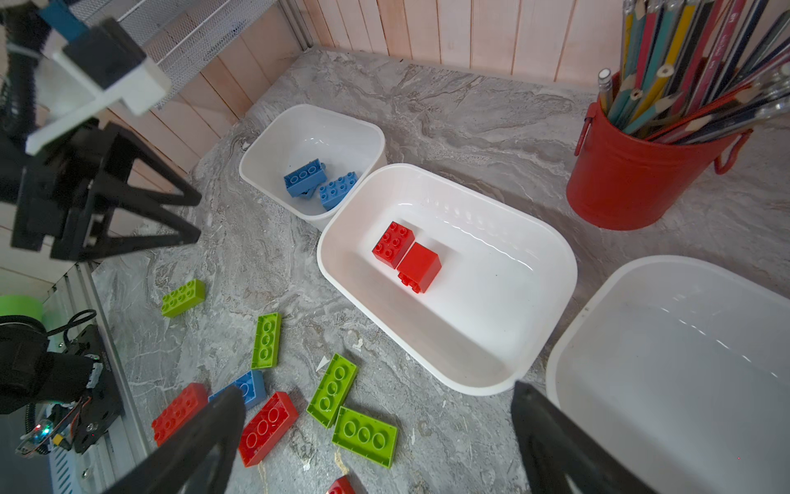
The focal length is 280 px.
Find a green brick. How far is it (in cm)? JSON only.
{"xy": [363, 434], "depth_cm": 28.0}
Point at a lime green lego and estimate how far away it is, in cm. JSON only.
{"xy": [327, 400], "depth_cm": 30.5}
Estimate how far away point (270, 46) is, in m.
0.690
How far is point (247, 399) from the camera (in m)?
0.327
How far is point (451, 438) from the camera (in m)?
0.262
